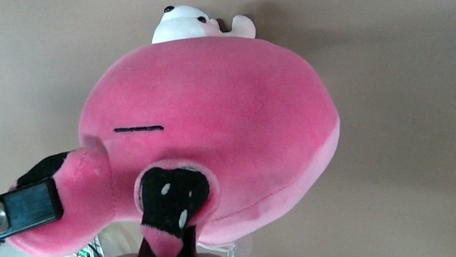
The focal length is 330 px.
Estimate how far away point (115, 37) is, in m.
0.64
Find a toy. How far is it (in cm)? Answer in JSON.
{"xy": [209, 132], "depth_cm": 16.6}
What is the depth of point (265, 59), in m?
0.20
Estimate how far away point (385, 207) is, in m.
0.50
